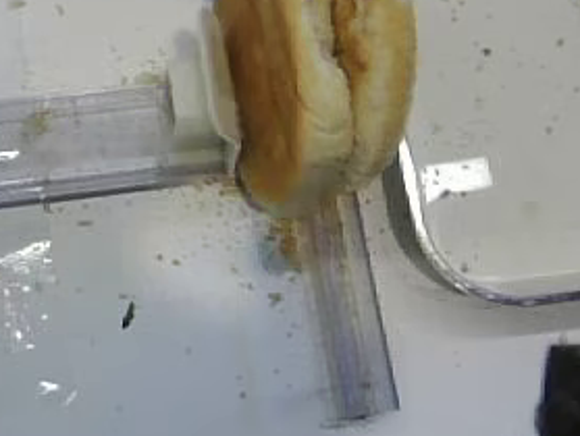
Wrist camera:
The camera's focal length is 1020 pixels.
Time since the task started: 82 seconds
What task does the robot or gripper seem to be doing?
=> It seems to be handling a bread bun, perhaps to make a sandwich or burger.
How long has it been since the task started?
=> It has been 82 seconds since the task started.
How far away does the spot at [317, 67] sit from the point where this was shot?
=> 26.0 cm
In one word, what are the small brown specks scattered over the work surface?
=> Crumbs
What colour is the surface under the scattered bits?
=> White or pale grey
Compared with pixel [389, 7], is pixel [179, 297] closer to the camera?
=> no
